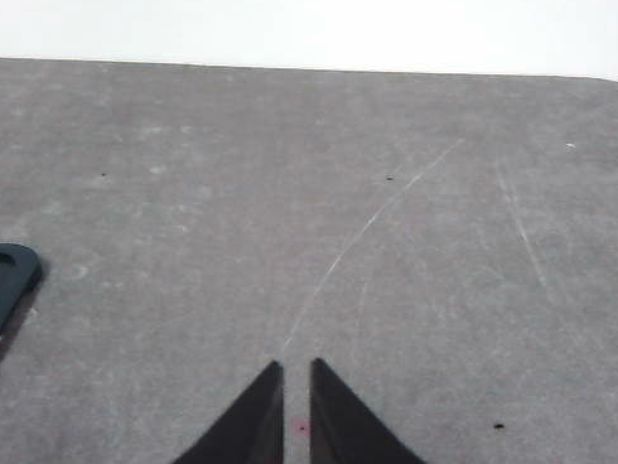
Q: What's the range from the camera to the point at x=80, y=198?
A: 40.5 cm
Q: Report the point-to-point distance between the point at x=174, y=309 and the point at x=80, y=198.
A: 14.5 cm
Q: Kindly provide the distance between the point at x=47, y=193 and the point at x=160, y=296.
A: 14.9 cm
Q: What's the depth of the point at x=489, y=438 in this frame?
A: 25.7 cm
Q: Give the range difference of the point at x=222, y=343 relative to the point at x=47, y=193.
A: -11.3 cm
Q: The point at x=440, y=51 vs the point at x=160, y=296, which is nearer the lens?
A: The point at x=160, y=296
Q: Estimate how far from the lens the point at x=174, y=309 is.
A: 31.3 cm
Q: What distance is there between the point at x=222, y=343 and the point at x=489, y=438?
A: 13.6 cm
